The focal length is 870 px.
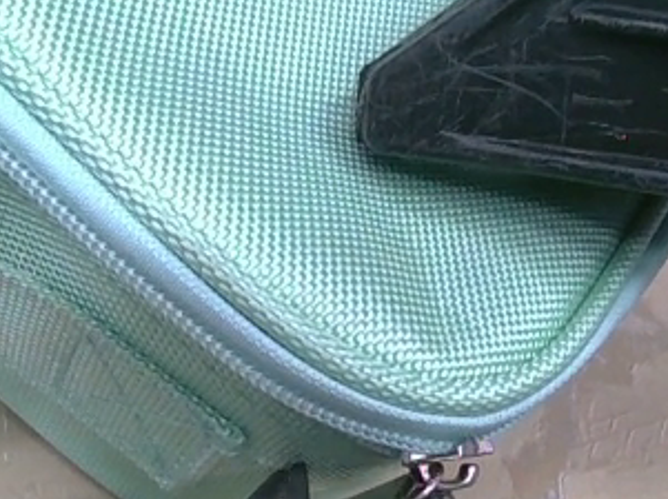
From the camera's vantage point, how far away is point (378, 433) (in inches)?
4.70

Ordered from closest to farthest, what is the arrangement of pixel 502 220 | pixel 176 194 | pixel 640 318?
pixel 176 194 → pixel 502 220 → pixel 640 318

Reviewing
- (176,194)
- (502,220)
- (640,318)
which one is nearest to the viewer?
(176,194)

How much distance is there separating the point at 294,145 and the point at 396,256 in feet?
0.07

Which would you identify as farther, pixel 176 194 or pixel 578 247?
pixel 578 247

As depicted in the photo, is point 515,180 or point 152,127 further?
point 515,180

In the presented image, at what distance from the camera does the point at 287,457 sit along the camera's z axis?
137 millimetres

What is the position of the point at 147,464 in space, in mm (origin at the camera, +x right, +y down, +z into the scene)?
(-34, 39, 157)

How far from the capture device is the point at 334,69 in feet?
0.47

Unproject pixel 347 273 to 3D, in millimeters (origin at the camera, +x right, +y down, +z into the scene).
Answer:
(2, 4, 123)

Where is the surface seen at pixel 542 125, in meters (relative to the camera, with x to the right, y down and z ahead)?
(0.032, -0.019, 0.133)

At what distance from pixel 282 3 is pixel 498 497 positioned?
14.0 cm

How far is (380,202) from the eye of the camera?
0.13m

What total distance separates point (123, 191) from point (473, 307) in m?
0.05

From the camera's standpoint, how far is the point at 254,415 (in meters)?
0.13

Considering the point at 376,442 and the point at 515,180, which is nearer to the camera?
the point at 376,442

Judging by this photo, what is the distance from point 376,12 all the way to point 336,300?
59 mm

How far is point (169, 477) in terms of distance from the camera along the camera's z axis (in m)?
0.16

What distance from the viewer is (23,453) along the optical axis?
0.18 meters

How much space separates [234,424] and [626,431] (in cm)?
16.0

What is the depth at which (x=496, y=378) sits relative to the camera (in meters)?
0.13

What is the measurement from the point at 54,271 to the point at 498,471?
0.14 meters

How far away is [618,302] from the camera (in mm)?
150
